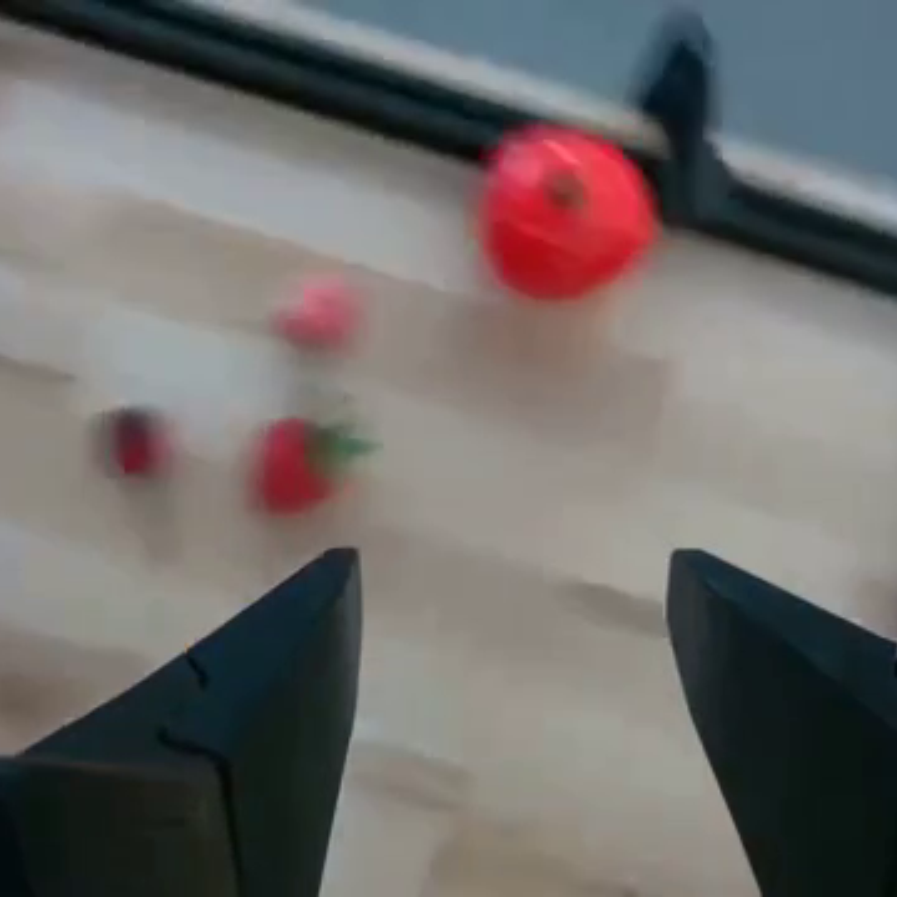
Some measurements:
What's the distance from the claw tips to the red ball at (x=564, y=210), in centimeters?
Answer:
About 18.1 cm.
